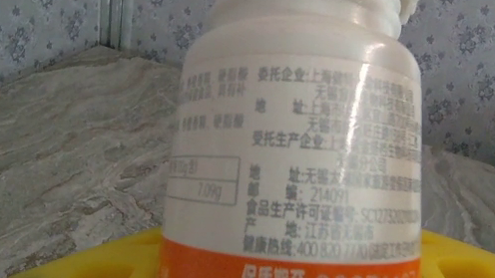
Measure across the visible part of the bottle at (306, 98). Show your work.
True span ≈ 4.1 cm
Edge pixels: (180, 95), (421, 101)
Span in pixels = √((421 - 180)² + (101 - 95)²) = 241 px
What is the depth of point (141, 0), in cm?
69.8
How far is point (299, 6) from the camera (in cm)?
6.1
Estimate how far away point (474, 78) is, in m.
0.63
